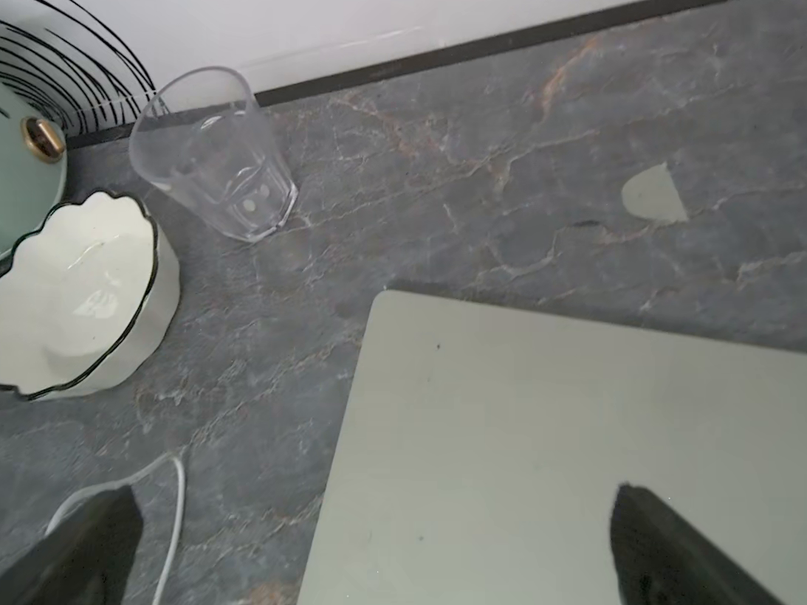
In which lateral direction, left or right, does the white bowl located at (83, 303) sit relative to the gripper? left
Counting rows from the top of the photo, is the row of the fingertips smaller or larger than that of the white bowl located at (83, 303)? larger
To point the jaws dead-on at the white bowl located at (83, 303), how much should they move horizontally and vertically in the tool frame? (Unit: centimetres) left 22.2; down 12.4
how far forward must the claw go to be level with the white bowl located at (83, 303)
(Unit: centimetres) 24.4
